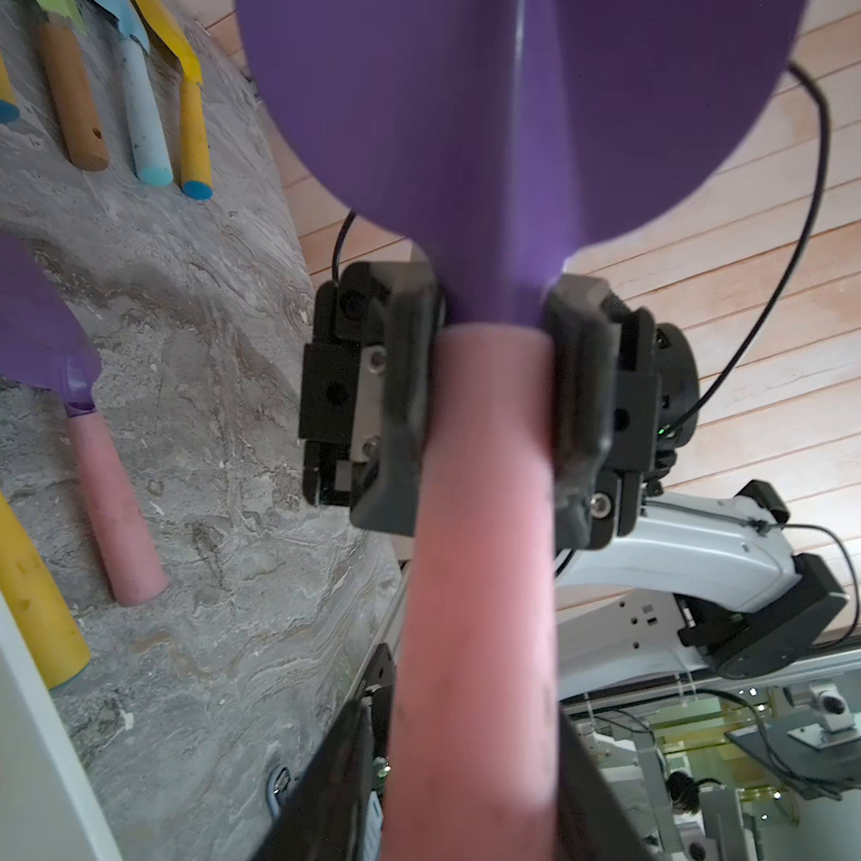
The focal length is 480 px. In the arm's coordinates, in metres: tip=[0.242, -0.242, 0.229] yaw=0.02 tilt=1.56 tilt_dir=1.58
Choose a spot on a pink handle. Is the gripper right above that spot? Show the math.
Pink handle: pixel (134, 570)
Where the gripper would land: left of the image
Error right in the image: about 0.024 m
Error up in the image: about 0.142 m
Image right, in the arm's axes = (cos(yaw), sin(yaw)) = (cos(0.02), sin(0.02)) = (1.000, 0.020)
Image up, in the arm's axes = (-sin(yaw), cos(yaw)) = (-0.020, 1.000)
Move = error right * image right + error up * image up = 0.024 * (1.000, 0.020) + 0.142 * (-0.020, 1.000) = (0.021, 0.142) m
New position = tip + move = (0.242, -0.242) + (0.021, 0.142) = (0.263, -0.100) m
Length of the move = sqrt(0.021^2 + 0.142^2) = 0.144 m
Lined up (within 0.02 m)? 0.144 >= 0.02, so no
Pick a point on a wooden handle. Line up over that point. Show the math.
Wooden handle: pixel (62, 58)
Where the gripper would land: left of the image
Error right in the image: about -0.224 m, after correcting for the viewing angle (in raw pixels, the point is right of the landing spot)
Error up in the image: about 0.308 m
Image right, in the arm's axes = (cos(yaw), sin(yaw)) = (cos(0.02), sin(0.02)) = (1.000, 0.020)
Image up, in the arm's axes = (-sin(yaw), cos(yaw)) = (-0.020, 1.000)
Move = error right * image right + error up * image up = -0.224 * (1.000, 0.020) + 0.308 * (-0.020, 1.000) = (-0.230, 0.304) m
New position = tip + move = (0.242, -0.242) + (-0.230, 0.304) = (0.012, 0.062) m
Length of the move = sqrt((-0.230)^2 + 0.304^2) = 0.381 m
Lined up to begin with (within 0.02 m)? 0.381 >= 0.02, so no
